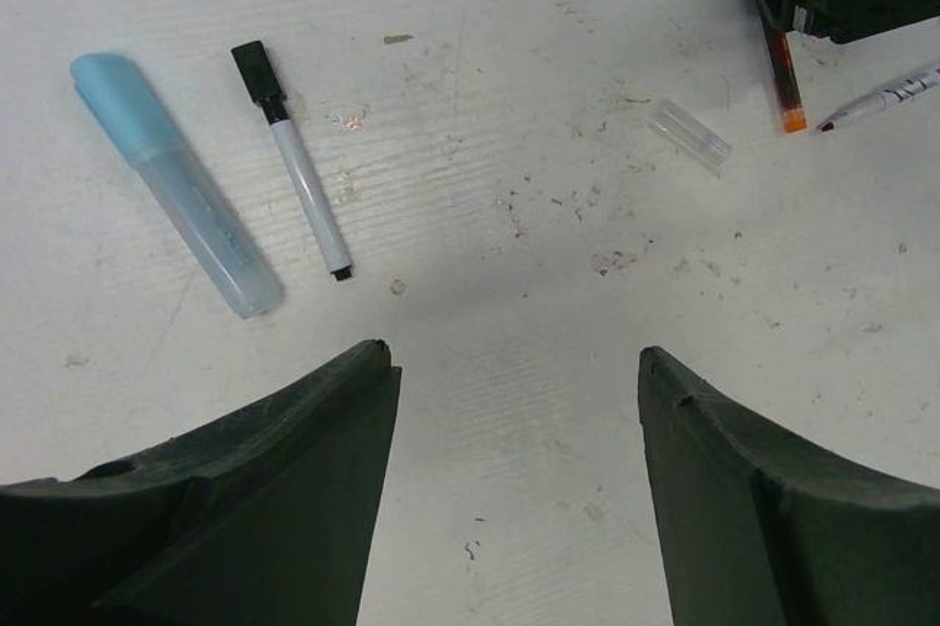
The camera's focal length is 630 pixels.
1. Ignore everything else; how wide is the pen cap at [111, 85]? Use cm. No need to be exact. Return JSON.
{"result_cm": 2}
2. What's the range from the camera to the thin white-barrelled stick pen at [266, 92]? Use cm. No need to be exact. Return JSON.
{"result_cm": 26}
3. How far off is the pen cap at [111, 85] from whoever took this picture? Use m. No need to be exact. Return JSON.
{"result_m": 0.24}
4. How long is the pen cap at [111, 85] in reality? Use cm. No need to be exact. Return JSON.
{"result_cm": 4}
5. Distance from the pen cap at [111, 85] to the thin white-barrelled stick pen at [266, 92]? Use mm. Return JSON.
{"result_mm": 56}
